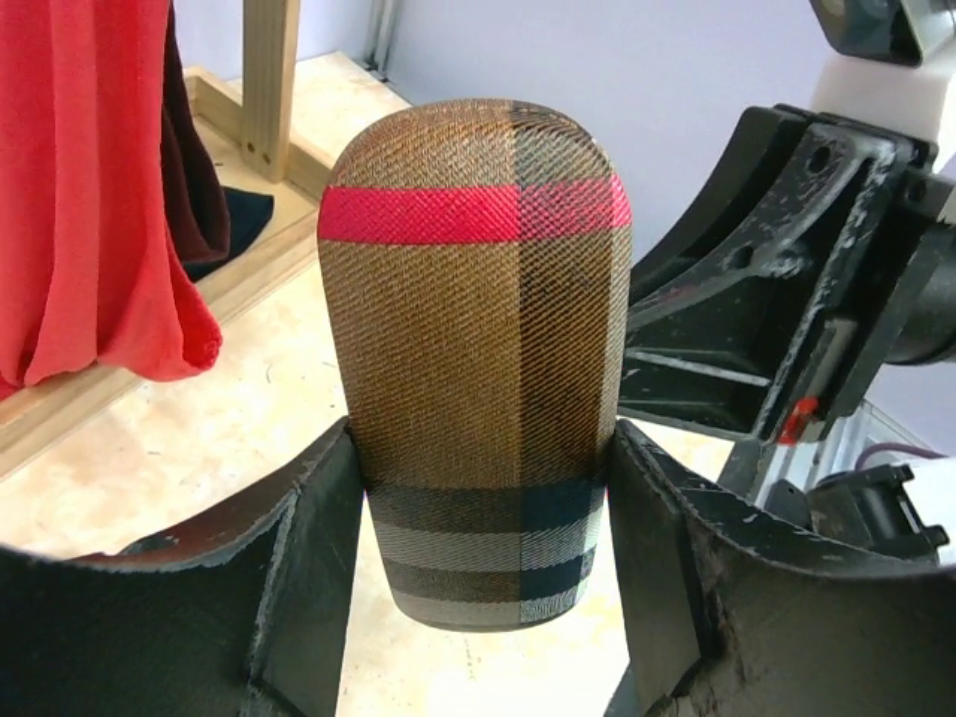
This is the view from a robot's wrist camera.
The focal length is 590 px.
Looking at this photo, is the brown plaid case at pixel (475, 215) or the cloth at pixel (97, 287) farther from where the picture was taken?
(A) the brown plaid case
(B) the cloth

(B) the cloth

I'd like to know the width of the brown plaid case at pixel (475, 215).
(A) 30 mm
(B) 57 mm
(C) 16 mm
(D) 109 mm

(B) 57 mm

